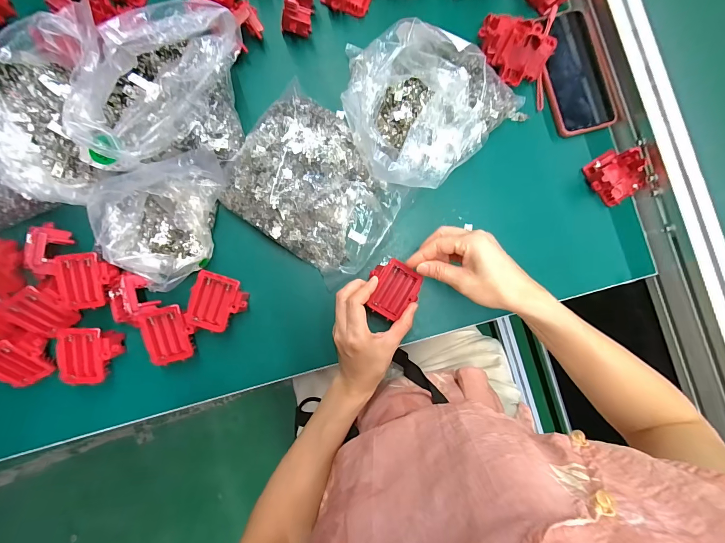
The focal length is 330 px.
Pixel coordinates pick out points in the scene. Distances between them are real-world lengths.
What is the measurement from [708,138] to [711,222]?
942 mm

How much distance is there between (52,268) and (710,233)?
0.79 m

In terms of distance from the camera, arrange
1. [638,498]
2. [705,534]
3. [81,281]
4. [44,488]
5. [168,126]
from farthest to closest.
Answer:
[44,488]
[81,281]
[168,126]
[638,498]
[705,534]

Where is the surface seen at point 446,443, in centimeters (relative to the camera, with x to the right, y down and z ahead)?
(7.7, 15.8, 30.2)

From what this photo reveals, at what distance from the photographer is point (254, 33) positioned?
17.19 inches

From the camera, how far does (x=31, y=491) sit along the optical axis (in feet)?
3.67

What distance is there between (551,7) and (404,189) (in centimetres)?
32.6

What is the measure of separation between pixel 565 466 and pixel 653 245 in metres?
0.35

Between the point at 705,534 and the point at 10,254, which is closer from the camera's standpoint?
the point at 705,534

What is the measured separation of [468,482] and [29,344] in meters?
0.51

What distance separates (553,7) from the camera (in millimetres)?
446

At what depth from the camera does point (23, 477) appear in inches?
43.59

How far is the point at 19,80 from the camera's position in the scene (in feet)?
1.27

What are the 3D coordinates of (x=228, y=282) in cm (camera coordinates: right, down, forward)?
(-16.2, 1.3, 39.8)

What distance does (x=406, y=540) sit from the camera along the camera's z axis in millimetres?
225

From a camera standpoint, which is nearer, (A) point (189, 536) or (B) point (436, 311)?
(B) point (436, 311)

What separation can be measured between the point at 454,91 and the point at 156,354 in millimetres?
480

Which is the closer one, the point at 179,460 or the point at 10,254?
the point at 10,254

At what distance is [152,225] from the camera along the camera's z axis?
41.6 centimetres

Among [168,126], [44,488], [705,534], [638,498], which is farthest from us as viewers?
[44,488]

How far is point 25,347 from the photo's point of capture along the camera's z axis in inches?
15.45

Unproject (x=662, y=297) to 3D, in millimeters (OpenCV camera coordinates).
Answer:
(410, 36, 450)

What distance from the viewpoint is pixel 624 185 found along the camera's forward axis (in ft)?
1.40
